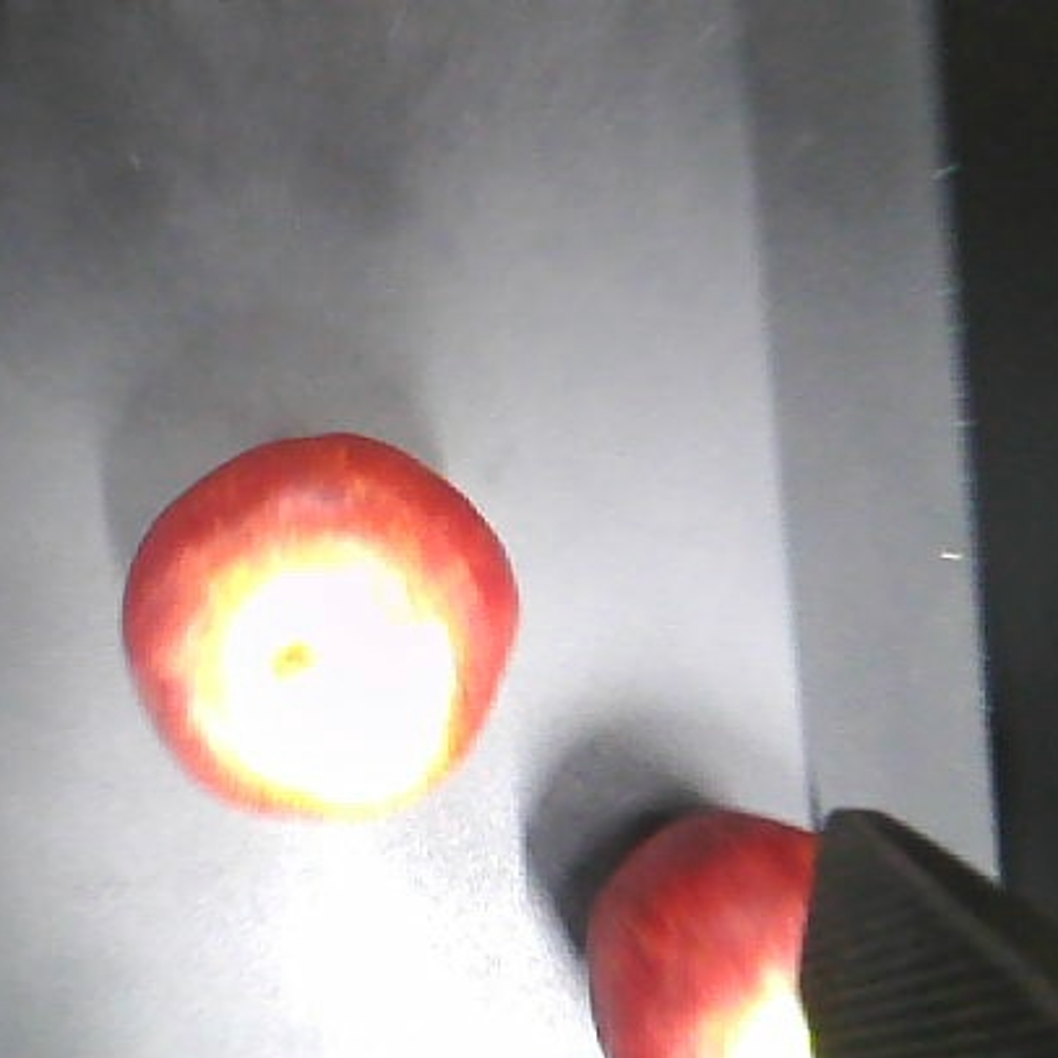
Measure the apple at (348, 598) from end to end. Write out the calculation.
Actual size: about 6.7 cm
Opposite edges: (183, 764), (455, 491)
Apparent size = sqrt((455 - 183)^2 + (764 - 491)^2) = 385 px
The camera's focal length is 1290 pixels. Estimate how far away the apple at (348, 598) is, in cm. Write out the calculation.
Depth = focal length * actual size / apparent size = 1290 * 6.7 / 385 = 22.4 cm
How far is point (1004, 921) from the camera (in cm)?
9.7
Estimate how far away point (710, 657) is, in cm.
30.5
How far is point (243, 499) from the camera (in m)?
0.226
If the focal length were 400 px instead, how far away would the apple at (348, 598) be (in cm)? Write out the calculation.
Depth = focal length * actual size / apparent size = 400 * 6.7 / 385 = 7.0 cm
